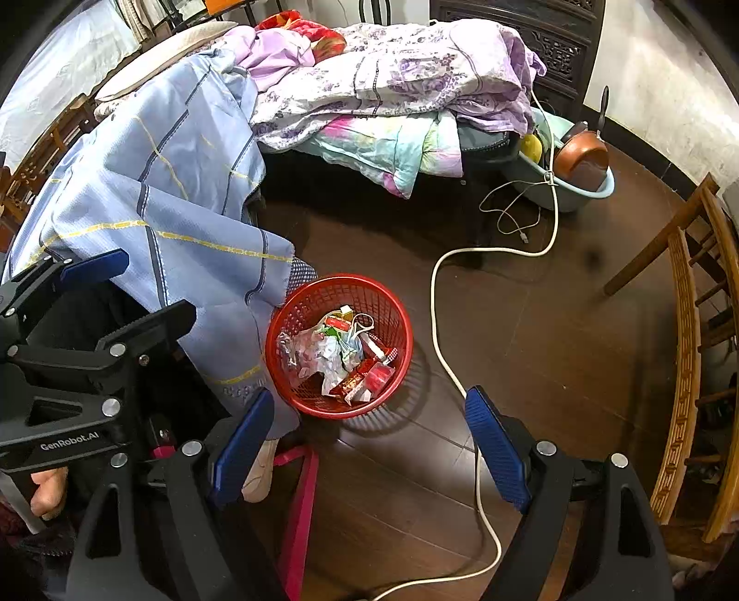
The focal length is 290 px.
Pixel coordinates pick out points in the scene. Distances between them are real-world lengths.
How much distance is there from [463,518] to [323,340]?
17.12 inches

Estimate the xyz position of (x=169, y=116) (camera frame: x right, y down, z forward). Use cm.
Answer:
(-25.6, -25.2, 22.4)

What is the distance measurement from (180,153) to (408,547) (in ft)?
2.466

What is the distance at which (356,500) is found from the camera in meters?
0.465

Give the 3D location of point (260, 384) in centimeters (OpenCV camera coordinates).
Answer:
(-12.3, 7.7, 29.3)

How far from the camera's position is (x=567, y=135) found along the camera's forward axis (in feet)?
1.555

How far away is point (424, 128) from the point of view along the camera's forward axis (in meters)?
0.350

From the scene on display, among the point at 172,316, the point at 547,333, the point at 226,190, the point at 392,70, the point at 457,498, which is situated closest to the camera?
the point at 172,316

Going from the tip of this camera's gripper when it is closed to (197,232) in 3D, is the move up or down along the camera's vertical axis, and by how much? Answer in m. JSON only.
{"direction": "up", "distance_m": 0.115}

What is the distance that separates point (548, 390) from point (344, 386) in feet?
1.340

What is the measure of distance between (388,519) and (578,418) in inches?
17.42

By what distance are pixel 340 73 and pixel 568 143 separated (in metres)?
0.525

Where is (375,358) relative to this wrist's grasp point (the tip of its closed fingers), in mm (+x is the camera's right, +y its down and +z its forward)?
(6, 32, 323)

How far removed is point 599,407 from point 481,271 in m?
0.423

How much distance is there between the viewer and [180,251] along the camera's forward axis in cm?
21.1

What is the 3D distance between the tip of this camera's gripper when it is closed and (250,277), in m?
0.240

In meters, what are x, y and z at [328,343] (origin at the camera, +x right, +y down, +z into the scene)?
(-0.066, 0.045, 0.437)

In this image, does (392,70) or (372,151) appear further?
(372,151)

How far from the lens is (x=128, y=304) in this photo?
17.5cm

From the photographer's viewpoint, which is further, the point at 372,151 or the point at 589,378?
the point at 589,378

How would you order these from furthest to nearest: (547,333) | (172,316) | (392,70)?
(547,333)
(392,70)
(172,316)

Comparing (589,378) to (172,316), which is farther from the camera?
(589,378)

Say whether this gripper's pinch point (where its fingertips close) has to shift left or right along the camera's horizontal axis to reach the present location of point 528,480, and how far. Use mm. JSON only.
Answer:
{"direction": "right", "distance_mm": 44}

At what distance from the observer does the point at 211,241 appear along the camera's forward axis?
0.246 m

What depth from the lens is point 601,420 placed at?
0.440 metres

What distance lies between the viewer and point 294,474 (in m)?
0.498

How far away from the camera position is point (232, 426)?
8.4 centimetres
